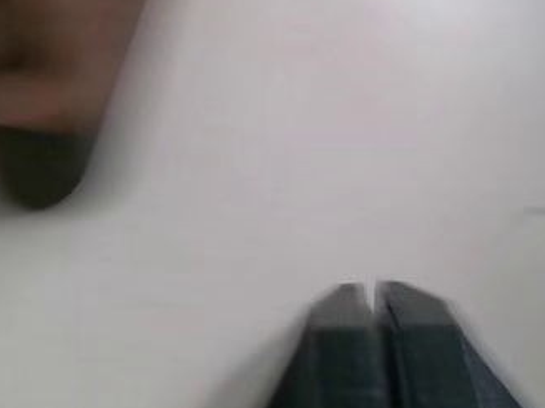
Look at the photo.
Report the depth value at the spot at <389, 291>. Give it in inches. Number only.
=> 4
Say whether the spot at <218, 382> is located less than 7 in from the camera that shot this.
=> Yep.
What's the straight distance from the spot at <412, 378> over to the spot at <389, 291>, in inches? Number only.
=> 1
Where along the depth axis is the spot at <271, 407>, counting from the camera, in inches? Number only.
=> 3
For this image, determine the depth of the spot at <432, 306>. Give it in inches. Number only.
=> 3
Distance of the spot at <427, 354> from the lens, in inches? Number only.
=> 3
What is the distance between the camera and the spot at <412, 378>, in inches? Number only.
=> 3
